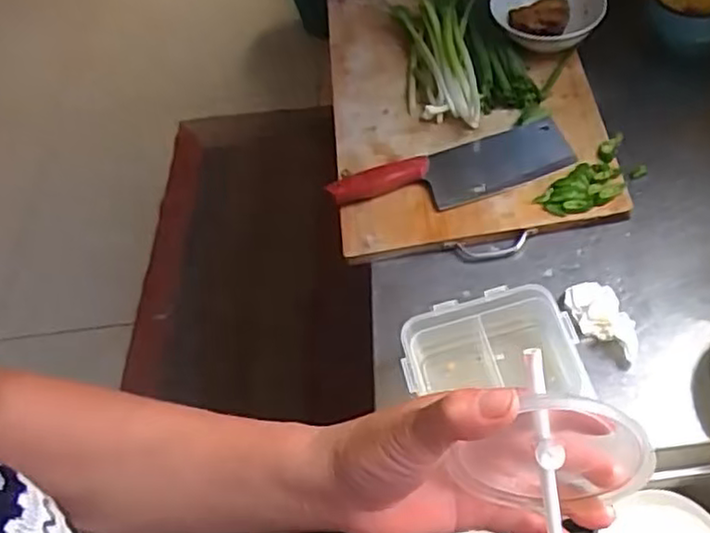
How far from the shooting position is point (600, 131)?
0.795 metres

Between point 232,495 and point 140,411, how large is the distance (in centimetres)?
7.3

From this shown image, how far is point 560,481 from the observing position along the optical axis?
34.5 cm

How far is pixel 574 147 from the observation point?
0.793m

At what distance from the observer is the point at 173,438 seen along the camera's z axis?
1.237ft

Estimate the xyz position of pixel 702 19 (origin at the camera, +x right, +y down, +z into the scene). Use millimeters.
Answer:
(449, -318, 827)

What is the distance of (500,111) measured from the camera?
2.792ft

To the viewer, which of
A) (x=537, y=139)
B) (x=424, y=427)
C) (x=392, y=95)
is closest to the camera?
(x=424, y=427)

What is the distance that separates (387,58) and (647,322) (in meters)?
0.521

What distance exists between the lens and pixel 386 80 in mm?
942

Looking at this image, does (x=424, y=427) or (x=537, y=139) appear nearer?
(x=424, y=427)

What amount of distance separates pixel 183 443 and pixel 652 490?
0.460 meters

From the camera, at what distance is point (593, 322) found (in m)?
0.660

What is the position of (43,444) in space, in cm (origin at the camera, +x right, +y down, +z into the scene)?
(-15.1, 9.1, 37.0)

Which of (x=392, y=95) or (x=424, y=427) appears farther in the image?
(x=392, y=95)

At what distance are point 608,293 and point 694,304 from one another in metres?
0.091

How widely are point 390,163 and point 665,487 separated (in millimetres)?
472

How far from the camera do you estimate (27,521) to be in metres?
0.317

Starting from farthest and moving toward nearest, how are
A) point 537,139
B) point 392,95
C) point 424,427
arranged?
1. point 392,95
2. point 537,139
3. point 424,427

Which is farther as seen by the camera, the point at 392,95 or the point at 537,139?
the point at 392,95

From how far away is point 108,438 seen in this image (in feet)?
1.236

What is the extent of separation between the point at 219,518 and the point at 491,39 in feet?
2.399

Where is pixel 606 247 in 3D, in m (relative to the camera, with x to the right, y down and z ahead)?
(0.287, -0.022, 0.725)
